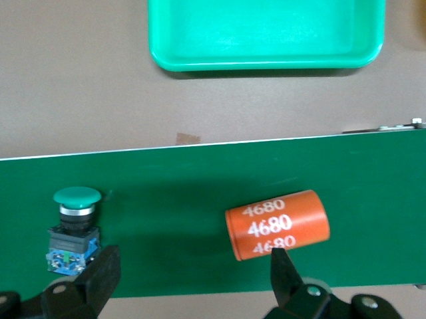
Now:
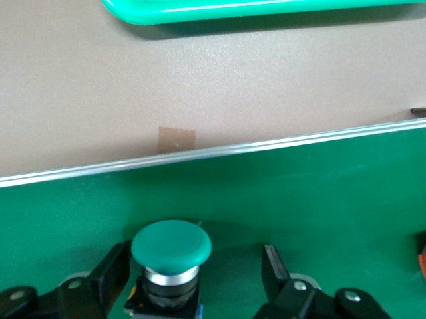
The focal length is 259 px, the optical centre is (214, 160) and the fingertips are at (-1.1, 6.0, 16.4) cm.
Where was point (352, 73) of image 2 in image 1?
[303, 106]
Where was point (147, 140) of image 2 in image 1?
[168, 141]
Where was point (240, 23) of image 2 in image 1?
[232, 73]
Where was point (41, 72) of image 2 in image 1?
[108, 94]
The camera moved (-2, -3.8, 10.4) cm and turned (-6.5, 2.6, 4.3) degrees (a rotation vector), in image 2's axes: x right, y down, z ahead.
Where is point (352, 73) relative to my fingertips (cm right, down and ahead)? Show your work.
Same point in image 1: (303, 106)
Lens distortion: small
Corrected for the turn = (303, 106) rotated by (6.5, -2.6, -4.3) degrees = (287, 69)
Disparity in x = 287 - 352 = -65 px
Pixels from centre = 287 - 214 = 73 px
Depth = (focal length × move right - pixels from centre × move ahead) / disparity = (259 × (-2) - 73 × 10.4) / (-65) = (-518 - 759.2) / (-65) = -1277.2 / (-65) = 19.6 cm
Right of the camera = (x - centre x) × depth / focal length = (352 - 214) × 19.6 / 259 = 10.4 cm
Down from the camera = (y - centre y) × depth / focal length = (73 - 160) × 19.6 / 259 = -6.6 cm
Offset = (right, down, depth) - fingertips = (10.4, -6.6, 19.6) - (-1.1, 6.0, 16.4) = (11.5, -12.6, 3.2) cm
Between the fingers? no
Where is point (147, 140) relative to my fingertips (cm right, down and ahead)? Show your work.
Same point in image 1: (168, 141)
Lens distortion: small
Corrected for the turn = (168, 141) rotated by (6.5, -2.6, -4.3) degrees = (153, 115)
Disparity in y = 115 - 140 = -25 px
Pixels from centre = 115 - 160 = -45 px
Depth = (focal length × move down - pixels from centre × move ahead) / disparity = (259 × (-3.8) - (-45) × 10.4) / (-25) = (-984.2 - (-468)) / (-25) = -516.2 / (-25) = 20.6 cm
Right of the camera = (x - centre x) × depth / focal length = (147 - 214) × 20.6 / 259 = -5.3 cm
Down from the camera = (y - centre y) × depth / focal length = (140 - 160) × 20.6 / 259 = -1.6 cm
Offset = (right, down, depth) - fingertips = (-5.3, -1.6, 20.6) - (-1.1, 6.0, 16.4) = (-4.2, -7.6, 4.2) cm
Between the fingers? no
